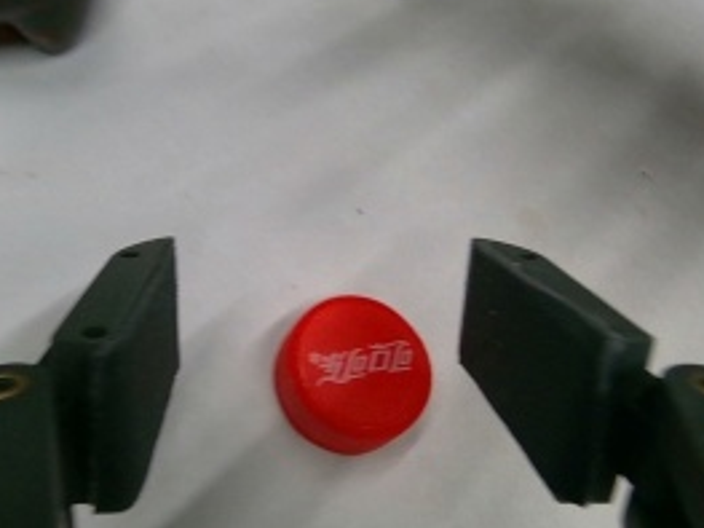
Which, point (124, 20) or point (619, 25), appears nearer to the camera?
point (124, 20)

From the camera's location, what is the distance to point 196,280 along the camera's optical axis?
11.8 centimetres

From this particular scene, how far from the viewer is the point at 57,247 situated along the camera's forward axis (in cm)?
11.1

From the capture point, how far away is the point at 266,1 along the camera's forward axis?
0.163 m

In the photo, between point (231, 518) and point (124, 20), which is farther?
point (124, 20)

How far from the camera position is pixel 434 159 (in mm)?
156

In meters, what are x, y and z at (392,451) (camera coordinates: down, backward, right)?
(0.037, -0.116, 0.008)

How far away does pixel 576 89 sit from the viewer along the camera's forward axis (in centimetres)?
19.0

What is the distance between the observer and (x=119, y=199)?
120 millimetres

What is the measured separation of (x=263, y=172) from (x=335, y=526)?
7.8 centimetres

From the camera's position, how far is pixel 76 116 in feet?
0.413

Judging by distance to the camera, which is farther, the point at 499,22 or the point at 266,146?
the point at 499,22

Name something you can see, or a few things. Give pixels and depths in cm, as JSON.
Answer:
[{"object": "loose red bottle cap", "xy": [354, 371], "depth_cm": 11.3}]

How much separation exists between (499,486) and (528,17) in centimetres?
15.1

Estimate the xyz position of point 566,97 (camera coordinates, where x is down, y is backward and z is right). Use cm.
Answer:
(-5.0, -18.6, 6.4)

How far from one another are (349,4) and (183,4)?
0.050 m

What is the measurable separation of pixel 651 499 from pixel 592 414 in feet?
0.036

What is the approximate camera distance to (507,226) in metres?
0.154
